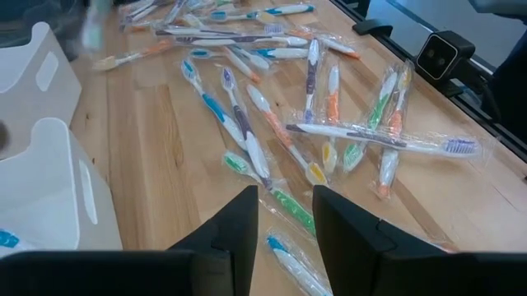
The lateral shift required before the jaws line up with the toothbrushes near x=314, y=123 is 4.0 centimetres to the right.
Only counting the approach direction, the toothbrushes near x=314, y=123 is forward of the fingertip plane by 17.3 centimetres.
